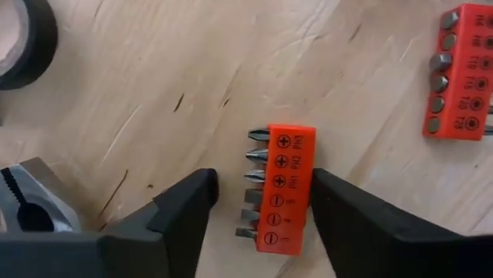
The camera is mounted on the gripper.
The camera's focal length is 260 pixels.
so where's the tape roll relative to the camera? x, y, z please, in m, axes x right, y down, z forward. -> (-0.070, -0.021, 0.085)
